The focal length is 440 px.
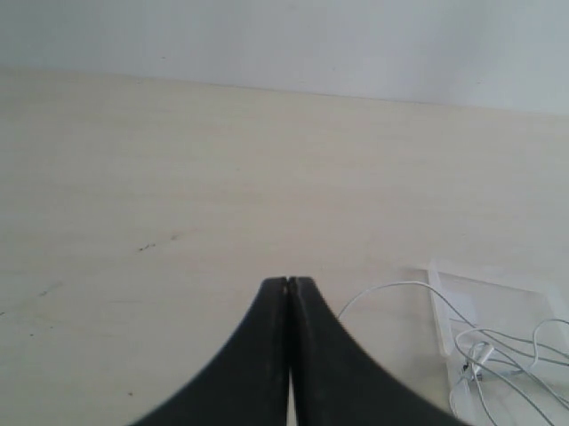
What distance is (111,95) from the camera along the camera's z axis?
0.576 m

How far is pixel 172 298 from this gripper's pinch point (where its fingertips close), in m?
0.229

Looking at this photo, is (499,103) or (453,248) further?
(499,103)

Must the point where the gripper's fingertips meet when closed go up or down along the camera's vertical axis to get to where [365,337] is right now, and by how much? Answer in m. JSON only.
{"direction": "down", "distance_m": 0.076}

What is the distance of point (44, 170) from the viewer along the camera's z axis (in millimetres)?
427

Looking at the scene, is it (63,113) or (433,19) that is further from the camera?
(433,19)

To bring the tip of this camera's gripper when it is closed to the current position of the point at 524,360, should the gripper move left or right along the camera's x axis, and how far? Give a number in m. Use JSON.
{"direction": "right", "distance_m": 0.180}

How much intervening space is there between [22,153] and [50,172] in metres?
0.045

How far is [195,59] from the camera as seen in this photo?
2.056ft

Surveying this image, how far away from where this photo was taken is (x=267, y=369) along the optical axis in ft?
0.242

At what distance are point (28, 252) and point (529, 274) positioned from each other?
0.435m

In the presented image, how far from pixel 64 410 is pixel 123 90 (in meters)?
0.439

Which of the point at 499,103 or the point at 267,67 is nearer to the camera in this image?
the point at 267,67

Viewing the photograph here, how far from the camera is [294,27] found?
0.618 metres

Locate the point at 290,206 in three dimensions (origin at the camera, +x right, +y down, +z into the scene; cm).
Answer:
(0.8, 1.4, 44.2)

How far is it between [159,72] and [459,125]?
455 millimetres

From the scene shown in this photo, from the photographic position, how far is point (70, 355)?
0.281 m

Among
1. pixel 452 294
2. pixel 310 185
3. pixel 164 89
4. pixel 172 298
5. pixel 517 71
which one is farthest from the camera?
pixel 517 71

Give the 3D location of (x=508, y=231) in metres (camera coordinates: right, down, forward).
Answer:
(0.239, 0.041, 0.466)

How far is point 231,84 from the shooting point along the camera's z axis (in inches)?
25.94

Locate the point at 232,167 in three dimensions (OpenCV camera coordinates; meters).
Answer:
(-0.056, -0.028, 0.483)

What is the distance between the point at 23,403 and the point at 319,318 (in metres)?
0.243

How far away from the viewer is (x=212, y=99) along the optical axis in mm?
613

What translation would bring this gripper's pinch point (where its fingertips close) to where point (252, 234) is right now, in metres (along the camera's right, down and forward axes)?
(-0.030, 0.007, 0.279)

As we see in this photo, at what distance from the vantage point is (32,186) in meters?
0.405

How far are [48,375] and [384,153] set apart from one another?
0.433 m

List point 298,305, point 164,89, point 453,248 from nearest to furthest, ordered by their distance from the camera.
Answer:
point 298,305, point 453,248, point 164,89
